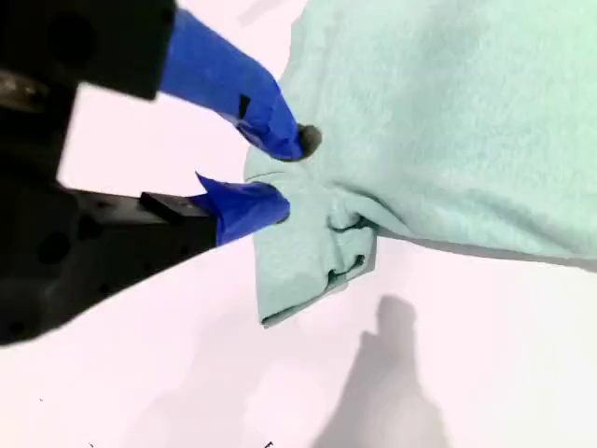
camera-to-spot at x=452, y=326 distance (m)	0.113
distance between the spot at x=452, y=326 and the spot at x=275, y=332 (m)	0.073
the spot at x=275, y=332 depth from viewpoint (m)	0.156
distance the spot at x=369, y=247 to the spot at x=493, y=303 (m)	0.045
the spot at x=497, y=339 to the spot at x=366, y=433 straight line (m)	0.051
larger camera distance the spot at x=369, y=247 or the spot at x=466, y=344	spot at x=369, y=247
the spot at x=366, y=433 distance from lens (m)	0.118
